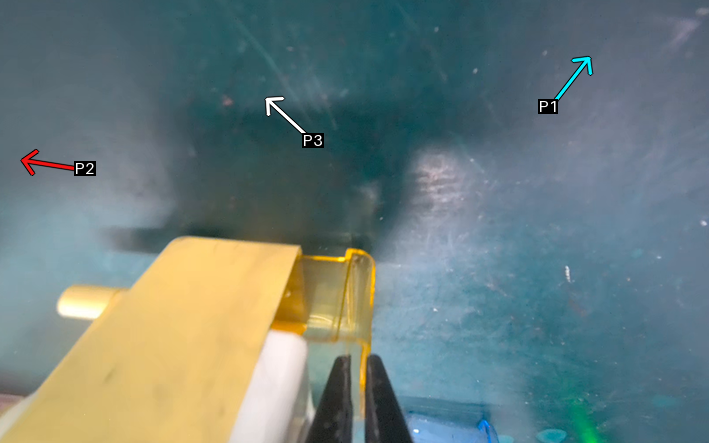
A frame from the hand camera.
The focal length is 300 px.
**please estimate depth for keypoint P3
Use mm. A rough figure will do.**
83 mm

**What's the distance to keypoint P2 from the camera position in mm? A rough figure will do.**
102 mm

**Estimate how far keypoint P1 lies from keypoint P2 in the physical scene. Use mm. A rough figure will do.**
179 mm

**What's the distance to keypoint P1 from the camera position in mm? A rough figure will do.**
72 mm

